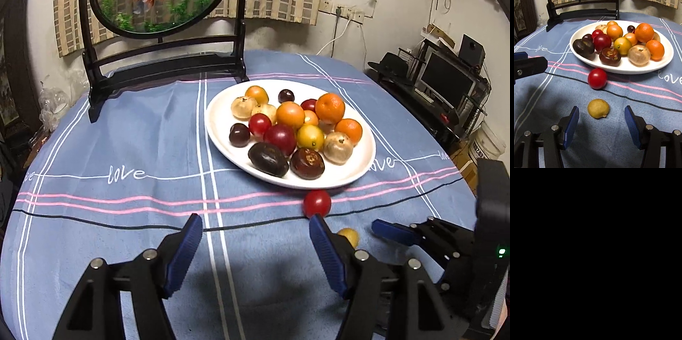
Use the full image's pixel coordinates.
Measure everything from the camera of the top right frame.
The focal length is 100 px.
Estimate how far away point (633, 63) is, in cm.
18.0
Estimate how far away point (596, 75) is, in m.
0.15
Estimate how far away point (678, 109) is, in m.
0.12
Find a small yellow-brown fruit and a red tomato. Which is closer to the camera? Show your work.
Small yellow-brown fruit: at (598, 108), depth ≈ 12.4 cm
Red tomato: at (597, 78), depth ≈ 14.9 cm
Comparison: 12.4 < 14.9
Closer: small yellow-brown fruit
